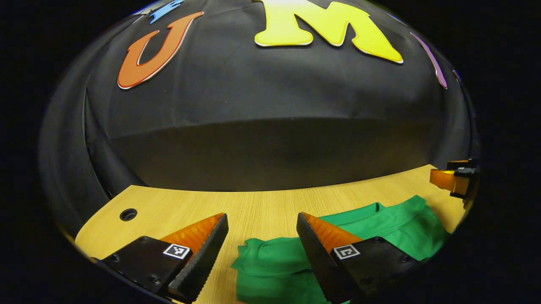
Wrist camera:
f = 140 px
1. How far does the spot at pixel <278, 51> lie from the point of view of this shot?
approx. 19.0cm
